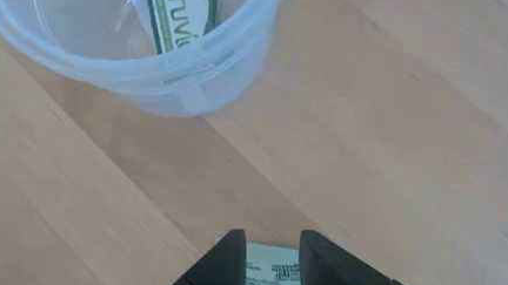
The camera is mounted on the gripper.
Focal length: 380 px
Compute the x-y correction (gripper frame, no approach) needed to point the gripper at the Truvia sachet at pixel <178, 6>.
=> left: 3.8 cm, up: 7.4 cm
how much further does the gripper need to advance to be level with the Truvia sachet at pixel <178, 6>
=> 12.0 cm
